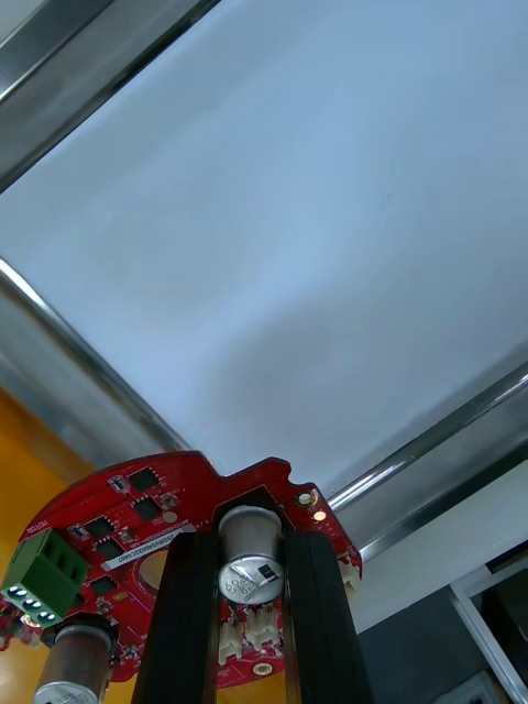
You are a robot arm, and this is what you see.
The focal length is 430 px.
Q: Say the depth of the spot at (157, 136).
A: It's about 16.9 cm away.
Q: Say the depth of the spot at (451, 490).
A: It's about 20.8 cm away.
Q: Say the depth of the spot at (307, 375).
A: It's about 21.0 cm away.
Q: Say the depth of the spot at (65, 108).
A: It's about 15.8 cm away.
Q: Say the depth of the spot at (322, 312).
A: It's about 20.0 cm away.
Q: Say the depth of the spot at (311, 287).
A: It's about 19.5 cm away.
